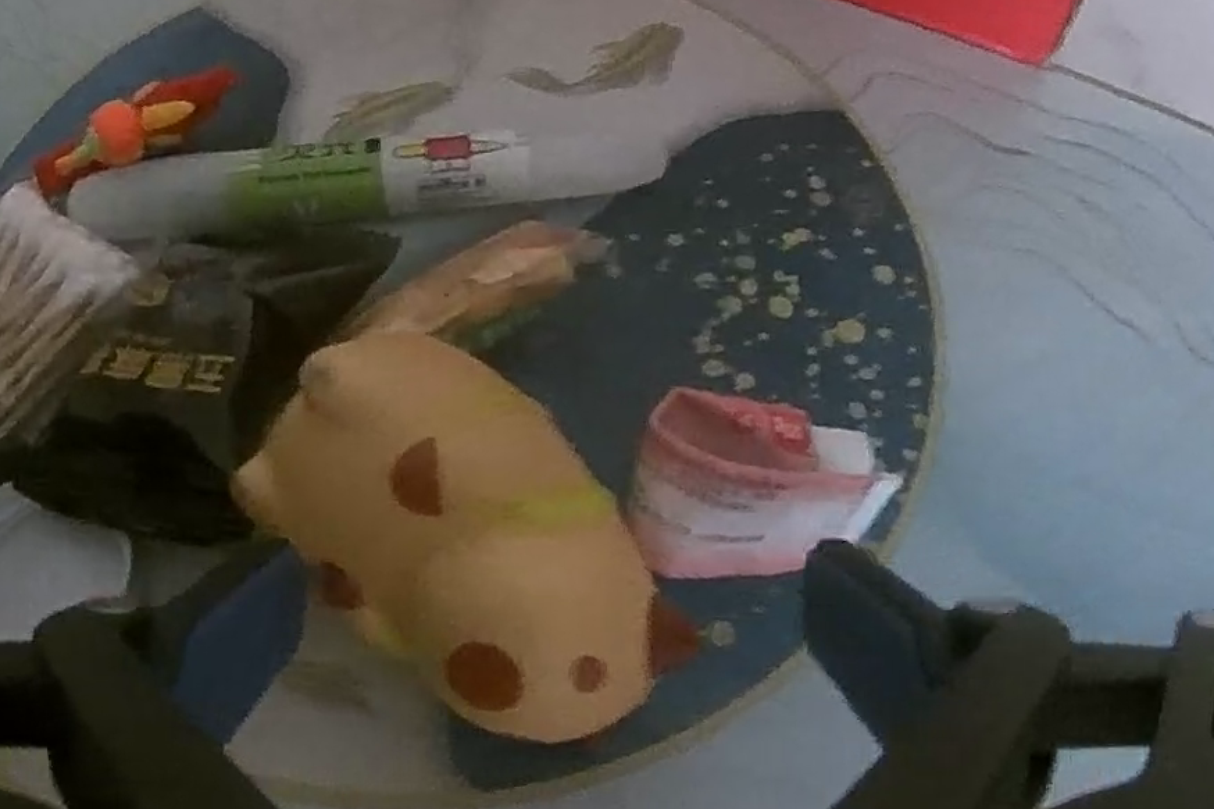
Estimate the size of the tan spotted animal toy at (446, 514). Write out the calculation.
Actual size ≈ 7.3 cm
Opposite edges: (304, 368), (635, 708)
Size in pixels = √((635 − 304)² + (708 − 368)²) = 475 px
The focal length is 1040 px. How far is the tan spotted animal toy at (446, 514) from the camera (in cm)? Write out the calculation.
Distance = focal length × actual size / size in pixels = 1040 × 7.3 / 475 = 16.0 cm
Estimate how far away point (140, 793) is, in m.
0.061
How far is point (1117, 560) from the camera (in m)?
0.193
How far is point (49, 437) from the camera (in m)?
0.176
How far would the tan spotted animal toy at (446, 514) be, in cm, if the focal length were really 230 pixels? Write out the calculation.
Distance = focal length × actual size / size in pixels = 230 × 7.3 / 475 = 3.5 cm
